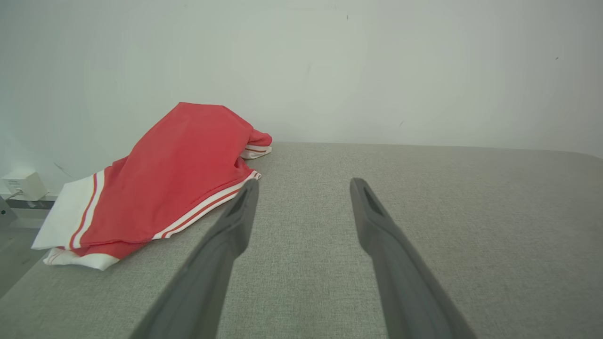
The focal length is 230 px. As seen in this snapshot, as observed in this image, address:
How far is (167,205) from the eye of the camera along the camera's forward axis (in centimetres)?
27.3

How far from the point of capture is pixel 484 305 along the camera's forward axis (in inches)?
7.96

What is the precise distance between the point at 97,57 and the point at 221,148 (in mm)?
530

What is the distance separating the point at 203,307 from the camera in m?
0.060

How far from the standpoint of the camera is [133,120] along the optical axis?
0.624 meters

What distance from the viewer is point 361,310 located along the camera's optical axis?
200 millimetres

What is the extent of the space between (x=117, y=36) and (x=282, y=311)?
0.706 meters

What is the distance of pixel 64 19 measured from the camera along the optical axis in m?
0.499

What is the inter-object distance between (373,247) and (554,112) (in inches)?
36.21

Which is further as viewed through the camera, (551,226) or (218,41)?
(218,41)

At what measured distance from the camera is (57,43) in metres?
0.523

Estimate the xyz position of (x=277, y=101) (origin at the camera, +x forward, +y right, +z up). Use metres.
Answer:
(0.605, -0.065, 0.206)

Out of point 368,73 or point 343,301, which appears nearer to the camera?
point 343,301

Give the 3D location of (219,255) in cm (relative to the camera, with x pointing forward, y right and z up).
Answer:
(7.2, -2.6, -2.5)

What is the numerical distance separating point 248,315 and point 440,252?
0.208 meters

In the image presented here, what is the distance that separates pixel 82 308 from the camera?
0.196 meters

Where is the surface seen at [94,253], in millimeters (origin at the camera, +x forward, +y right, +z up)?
(213, -204, -74)

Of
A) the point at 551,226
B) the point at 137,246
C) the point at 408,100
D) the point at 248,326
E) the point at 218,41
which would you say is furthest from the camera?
the point at 408,100

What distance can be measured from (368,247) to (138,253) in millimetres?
264

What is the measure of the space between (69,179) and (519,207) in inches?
45.24

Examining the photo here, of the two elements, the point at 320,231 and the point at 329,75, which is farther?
the point at 329,75

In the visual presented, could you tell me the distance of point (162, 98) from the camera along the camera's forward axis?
59.6 cm

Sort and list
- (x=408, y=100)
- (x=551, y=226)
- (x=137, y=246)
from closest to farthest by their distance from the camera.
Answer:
(x=137, y=246) → (x=551, y=226) → (x=408, y=100)
